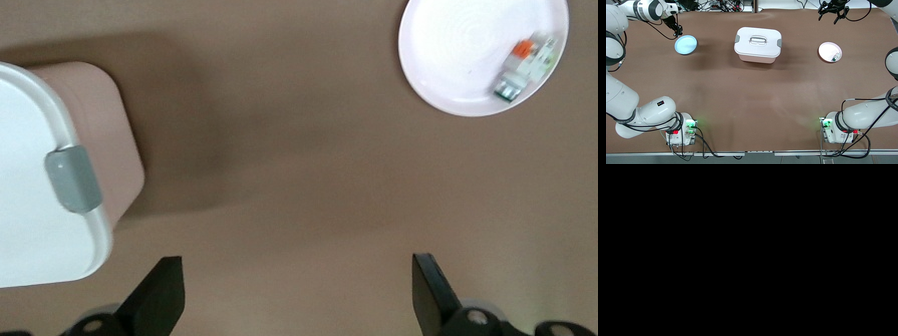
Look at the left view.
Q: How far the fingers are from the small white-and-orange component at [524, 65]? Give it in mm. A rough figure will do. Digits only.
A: 367
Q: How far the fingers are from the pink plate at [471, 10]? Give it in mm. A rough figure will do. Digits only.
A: 375
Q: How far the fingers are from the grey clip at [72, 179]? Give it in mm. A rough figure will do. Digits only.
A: 296
